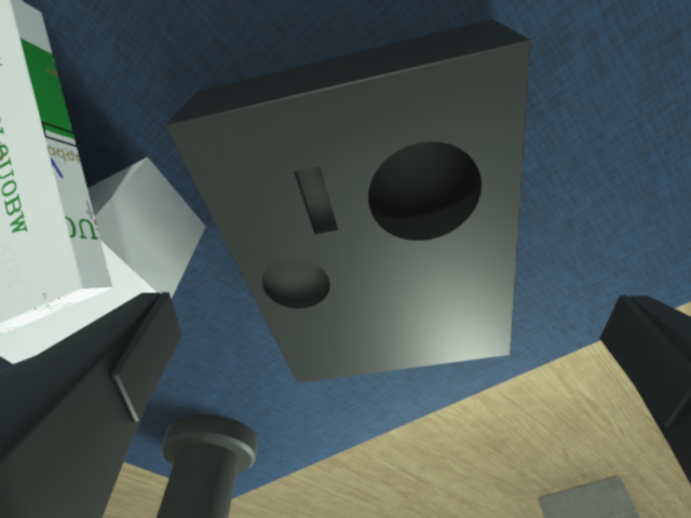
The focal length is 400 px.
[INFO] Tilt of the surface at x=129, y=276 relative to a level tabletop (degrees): 1
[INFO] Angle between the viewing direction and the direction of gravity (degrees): 39
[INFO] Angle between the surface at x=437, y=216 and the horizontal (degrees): 90
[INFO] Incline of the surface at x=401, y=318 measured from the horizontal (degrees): 0
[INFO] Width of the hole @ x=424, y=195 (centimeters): 5
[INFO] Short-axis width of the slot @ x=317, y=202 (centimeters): 1
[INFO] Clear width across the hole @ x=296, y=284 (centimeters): 4
